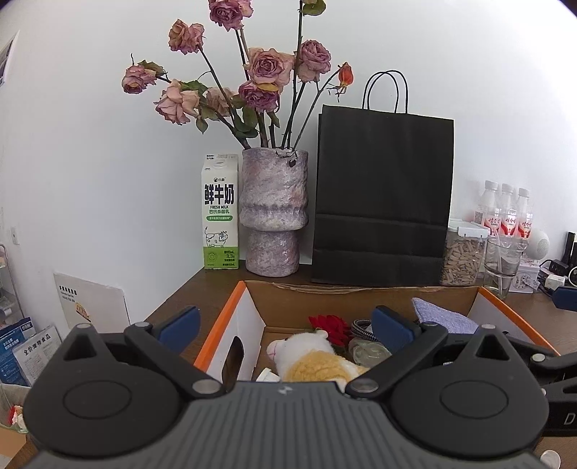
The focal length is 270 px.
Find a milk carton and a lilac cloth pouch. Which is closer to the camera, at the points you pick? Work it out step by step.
Milk carton: pixel (221, 213), depth ≈ 52.6 cm
Lilac cloth pouch: pixel (445, 318), depth ≈ 24.2 cm
Compare the depths: 24.2 < 52.6
Answer: lilac cloth pouch
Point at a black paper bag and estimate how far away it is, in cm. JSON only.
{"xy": [382, 201], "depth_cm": 46.5}
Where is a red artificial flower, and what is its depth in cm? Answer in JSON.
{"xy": [330, 324], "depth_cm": 28.5}
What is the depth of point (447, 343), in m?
0.082
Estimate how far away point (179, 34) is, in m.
0.331
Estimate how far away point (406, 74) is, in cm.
48.2
